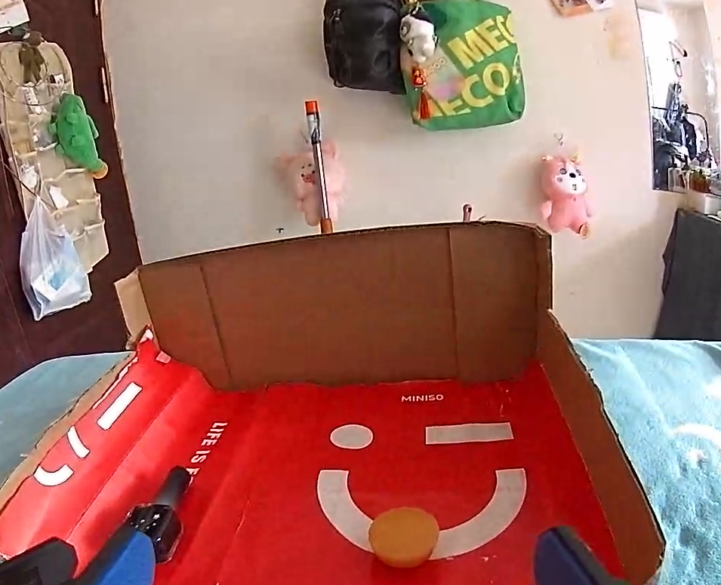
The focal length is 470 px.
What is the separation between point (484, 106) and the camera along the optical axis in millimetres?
1157

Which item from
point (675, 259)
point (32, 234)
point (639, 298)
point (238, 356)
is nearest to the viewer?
point (238, 356)

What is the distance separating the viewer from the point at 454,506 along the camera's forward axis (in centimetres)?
25.2

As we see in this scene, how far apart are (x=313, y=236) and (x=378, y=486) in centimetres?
19.9

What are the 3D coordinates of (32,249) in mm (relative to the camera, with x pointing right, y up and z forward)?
(-809, 157, 950)

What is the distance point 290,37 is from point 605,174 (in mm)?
1037

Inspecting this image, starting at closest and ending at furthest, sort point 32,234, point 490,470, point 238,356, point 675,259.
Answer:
point 490,470, point 238,356, point 32,234, point 675,259

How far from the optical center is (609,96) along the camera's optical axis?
3.975 feet

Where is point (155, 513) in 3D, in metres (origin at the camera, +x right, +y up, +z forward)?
(-0.127, -0.130, 0.238)

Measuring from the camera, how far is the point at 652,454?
271 mm

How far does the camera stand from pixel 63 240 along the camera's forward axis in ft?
3.270

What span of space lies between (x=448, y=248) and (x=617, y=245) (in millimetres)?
1264

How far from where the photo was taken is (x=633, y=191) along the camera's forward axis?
1.292 meters

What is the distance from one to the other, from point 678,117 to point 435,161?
854 mm

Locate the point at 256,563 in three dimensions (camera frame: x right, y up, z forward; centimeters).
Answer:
(-5.8, -14.8, 21.9)

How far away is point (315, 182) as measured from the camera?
1.310 metres

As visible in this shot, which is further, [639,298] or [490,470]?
[639,298]

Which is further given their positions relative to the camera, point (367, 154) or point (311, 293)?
point (367, 154)

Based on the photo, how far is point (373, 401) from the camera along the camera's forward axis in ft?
1.243

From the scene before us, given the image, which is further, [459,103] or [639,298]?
[639,298]

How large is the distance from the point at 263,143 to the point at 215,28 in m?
0.442

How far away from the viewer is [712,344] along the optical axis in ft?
1.358

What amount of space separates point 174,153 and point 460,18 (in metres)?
0.969
